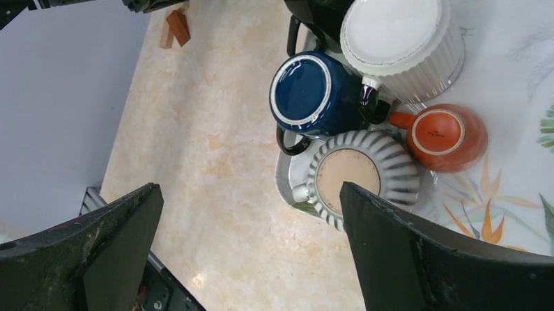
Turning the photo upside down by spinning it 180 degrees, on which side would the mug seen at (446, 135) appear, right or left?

Left

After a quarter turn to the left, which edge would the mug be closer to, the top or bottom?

Top

